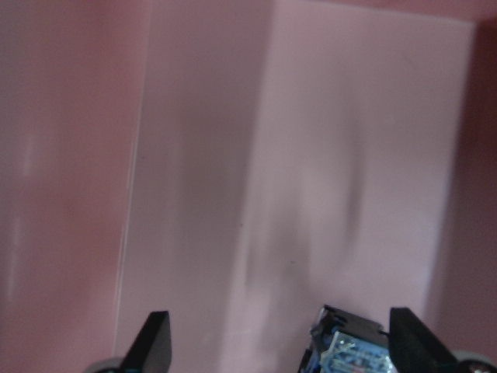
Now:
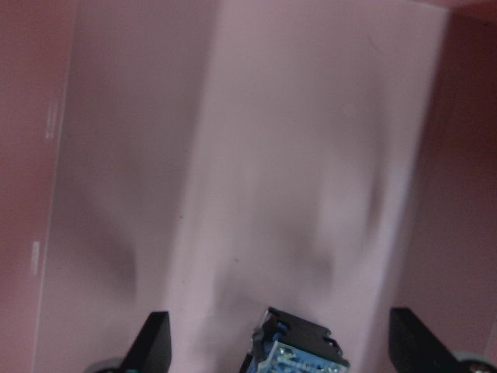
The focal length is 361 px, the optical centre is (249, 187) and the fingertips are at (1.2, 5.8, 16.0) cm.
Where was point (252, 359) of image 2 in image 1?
[313, 353]
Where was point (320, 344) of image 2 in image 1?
[376, 336]
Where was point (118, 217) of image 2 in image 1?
[185, 229]
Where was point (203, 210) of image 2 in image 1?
[261, 218]
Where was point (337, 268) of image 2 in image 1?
[386, 267]
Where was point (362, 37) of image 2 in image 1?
[397, 53]
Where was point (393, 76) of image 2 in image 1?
[427, 86]
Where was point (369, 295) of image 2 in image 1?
[417, 292]
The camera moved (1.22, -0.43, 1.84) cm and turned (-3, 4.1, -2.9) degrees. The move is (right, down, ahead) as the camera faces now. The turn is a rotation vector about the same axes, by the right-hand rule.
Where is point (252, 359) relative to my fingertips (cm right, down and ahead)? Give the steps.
Match in image 1: (313, 353)
Lens distortion: small
With the camera's turn undone = (313, 353) rotated by (3, -4.1, 2.9) degrees = (278, 332)
Shift in y = 332 - 359 = -27 px
Pixels from centre = 332 - 187 = 145 px
Depth = (focal length * move down - pixels from centre * move ahead) / shift = (361 * (-0.43) - 145 * 1.84) / (-27) = (-155.23 - 266.8) / (-27) = -422.03 / (-27) = 15.6 cm
Right of the camera = (x - centre x) * depth / focal length = (252 - 249) * 15.6 / 361 = 0.1 cm
Down from the camera = (y - centre y) * depth / focal length = (359 - 187) * 15.6 / 361 = 7.4 cm
Offset = (right, down, depth) - fingertips = (0.1, 7.4, 15.6) - (1.2, 5.8, 16.0) = (-1.1, 1.6, -0.4) cm
Between the fingers? maybe
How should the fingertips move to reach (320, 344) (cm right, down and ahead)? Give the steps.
Match in image 1: (376, 336)
Lens distortion: small
With the camera's turn undone = (376, 336) rotated by (3, -4.1, 2.9) degrees = (339, 317)
Shift in y = 317 - 344 = -27 px
Pixels from centre = 317 - 187 = 130 px
Depth = (focal length * move down - pixels from centre * move ahead) / shift = (361 * (-0.43) - 130 * 1.84) / (-27) = (-155.23 - 239.2) / (-27) = -394.43 / (-27) = 14.6 cm
Right of the camera = (x - centre x) * depth / focal length = (320 - 249) * 14.6 / 361 = 2.9 cm
Down from the camera = (y - centre y) * depth / focal length = (344 - 187) * 14.6 / 361 = 6.3 cm
Offset = (right, down, depth) - fingertips = (2.9, 6.3, 14.6) - (1.2, 5.8, 16.0) = (1.7, 0.5, -1.4) cm
Between the fingers? yes
